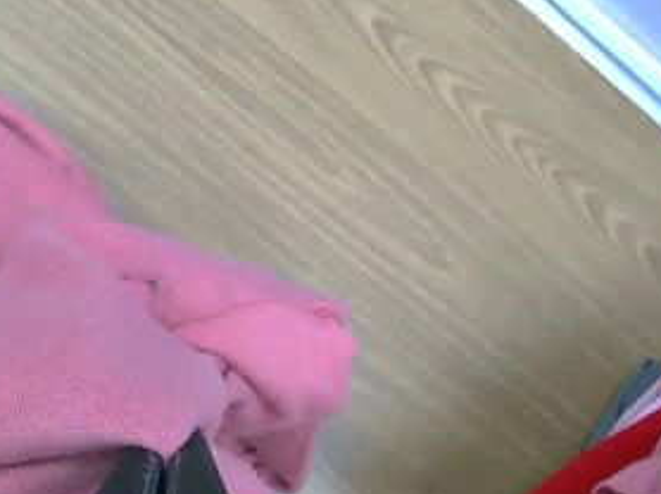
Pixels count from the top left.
The distance between the lens and pixel (636,195) is 50.0 centimeters.
From the viewpoint of this photo, pixel (526,193) is 48.0 centimeters away.
A straight line from pixel (414,13) to pixel (462,146) would be 7.0 centimeters long.
Out of pixel (167,219) and pixel (647,167), closest to the camera is pixel (167,219).
